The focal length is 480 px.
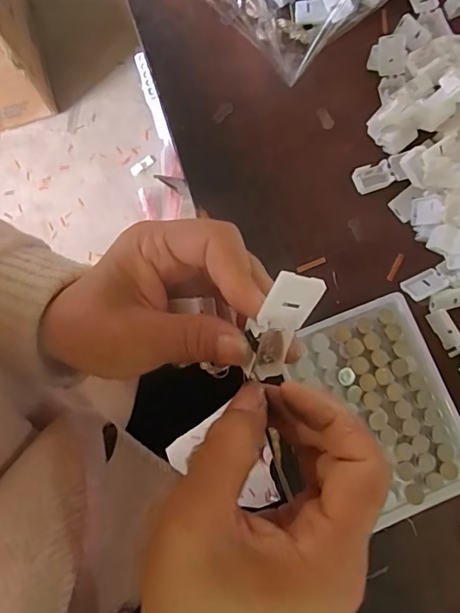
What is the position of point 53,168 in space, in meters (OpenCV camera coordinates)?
(-0.418, -0.330, 1.138)

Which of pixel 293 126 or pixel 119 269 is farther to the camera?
pixel 293 126

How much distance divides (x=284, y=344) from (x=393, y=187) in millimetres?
199

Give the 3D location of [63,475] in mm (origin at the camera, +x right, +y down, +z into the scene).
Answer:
(-78, 78, 234)

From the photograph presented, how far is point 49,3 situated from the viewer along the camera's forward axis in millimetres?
1193

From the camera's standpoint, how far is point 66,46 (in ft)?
4.04

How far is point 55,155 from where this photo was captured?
3.745 feet

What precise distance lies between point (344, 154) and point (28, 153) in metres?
0.99

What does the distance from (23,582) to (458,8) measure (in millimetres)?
463

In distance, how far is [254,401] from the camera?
201 millimetres

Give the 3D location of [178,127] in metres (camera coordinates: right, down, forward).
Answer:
(-0.038, -0.137, 0.357)

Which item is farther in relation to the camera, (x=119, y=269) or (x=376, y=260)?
(x=376, y=260)

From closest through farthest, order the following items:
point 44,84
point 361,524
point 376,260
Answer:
point 361,524 → point 376,260 → point 44,84

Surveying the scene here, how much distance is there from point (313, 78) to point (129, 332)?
267 mm

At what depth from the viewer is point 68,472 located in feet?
0.78

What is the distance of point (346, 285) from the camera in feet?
1.12

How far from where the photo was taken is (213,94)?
0.36 m

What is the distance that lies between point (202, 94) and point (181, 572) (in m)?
0.32

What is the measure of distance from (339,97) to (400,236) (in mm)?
122

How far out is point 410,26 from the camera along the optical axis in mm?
355

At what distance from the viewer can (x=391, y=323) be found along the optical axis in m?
0.32

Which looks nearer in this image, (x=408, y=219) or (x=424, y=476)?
(x=424, y=476)

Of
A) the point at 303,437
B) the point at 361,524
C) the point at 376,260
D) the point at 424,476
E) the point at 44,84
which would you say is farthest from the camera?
the point at 44,84
